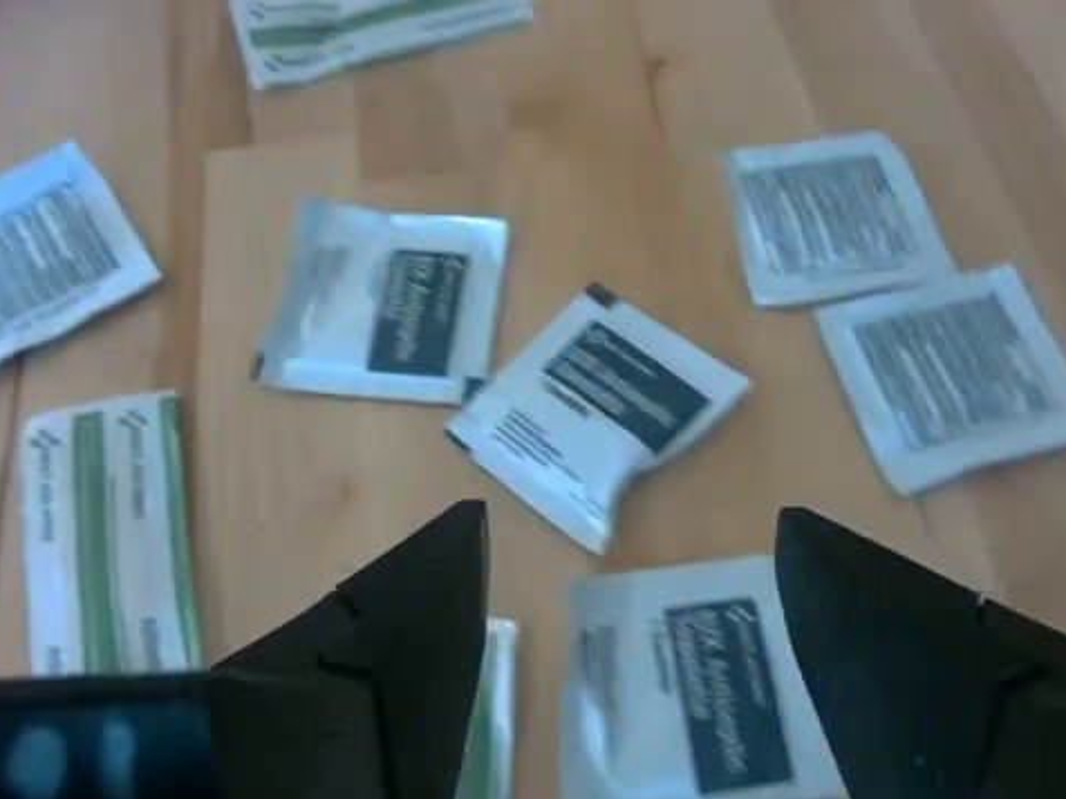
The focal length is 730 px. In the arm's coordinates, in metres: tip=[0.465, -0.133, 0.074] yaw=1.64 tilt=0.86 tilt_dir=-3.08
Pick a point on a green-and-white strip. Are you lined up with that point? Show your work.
Green-and-white strip: at (106, 531)
Spot straight below the gripper: (620, 617)
Gap right in the image ≈ -0.116 m
Gap up in the image ≈ 0.018 m
Image right, in the arm's axes = (cos(yaw), sin(yaw)) = (cos(1.64), sin(1.64)) = (-0.069, 0.998)
Image up, in the arm's axes = (-sin(yaw), cos(yaw)) = (-0.998, -0.069)
Move = gap right · image right + gap up · image up = -0.116 · (-0.069, 0.998) + 0.018 · (-0.998, -0.069) = (-0.010, -0.117) m
New position = tip + move = (0.465, -0.133) + (-0.010, -0.117) = (0.455, -0.250) m
Length of the move = √((-0.010)² + (-0.117)²) = 0.117 m
Lined up (within 0.02 m)? 0.117 ≥ 0.02, so no
